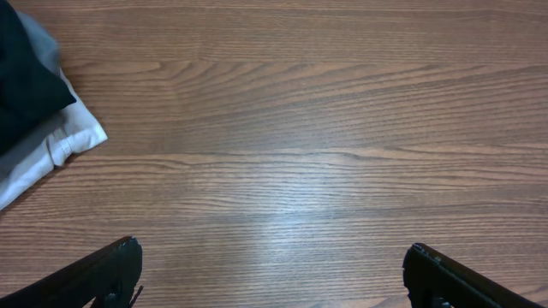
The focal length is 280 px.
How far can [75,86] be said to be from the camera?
0.326 meters

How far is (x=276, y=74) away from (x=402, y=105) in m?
0.167

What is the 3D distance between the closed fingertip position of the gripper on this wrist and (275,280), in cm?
20.5

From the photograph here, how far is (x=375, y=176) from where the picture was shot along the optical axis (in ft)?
1.060

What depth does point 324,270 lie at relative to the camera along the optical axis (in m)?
0.285

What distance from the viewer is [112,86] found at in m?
0.330

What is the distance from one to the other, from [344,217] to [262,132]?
0.134 meters

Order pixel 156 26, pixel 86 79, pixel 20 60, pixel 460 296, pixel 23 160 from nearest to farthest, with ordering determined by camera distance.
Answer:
pixel 460 296
pixel 20 60
pixel 23 160
pixel 86 79
pixel 156 26

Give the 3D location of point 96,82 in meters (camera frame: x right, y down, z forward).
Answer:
(-0.214, -0.086, 0.330)

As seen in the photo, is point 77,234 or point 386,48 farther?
point 386,48

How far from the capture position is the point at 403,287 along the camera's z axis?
28.7 cm

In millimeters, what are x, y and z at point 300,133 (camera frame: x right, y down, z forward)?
(31, -25, 332)

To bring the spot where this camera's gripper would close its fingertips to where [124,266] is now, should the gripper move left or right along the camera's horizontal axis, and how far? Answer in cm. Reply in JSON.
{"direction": "left", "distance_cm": 4.6}

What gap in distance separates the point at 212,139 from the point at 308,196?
0.416ft

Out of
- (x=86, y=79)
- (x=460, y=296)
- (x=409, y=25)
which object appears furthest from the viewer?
(x=409, y=25)

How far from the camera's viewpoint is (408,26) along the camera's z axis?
0.402m

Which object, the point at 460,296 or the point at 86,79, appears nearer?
the point at 460,296

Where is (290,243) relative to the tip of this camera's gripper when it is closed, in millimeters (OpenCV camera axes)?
(17, 59, 196)

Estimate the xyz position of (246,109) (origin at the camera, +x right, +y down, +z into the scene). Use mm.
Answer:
(-35, -55, 336)

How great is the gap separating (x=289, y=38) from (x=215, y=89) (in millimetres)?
126

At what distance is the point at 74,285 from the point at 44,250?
10.93 inches

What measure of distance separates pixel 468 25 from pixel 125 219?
20.93 inches

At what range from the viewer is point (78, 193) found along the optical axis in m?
0.288

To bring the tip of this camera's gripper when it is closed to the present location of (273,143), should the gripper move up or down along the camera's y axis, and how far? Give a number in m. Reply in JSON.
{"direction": "up", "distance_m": 0.047}

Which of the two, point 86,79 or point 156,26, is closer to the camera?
point 86,79

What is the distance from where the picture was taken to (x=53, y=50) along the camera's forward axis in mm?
264

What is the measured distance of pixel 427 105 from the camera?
36.1cm
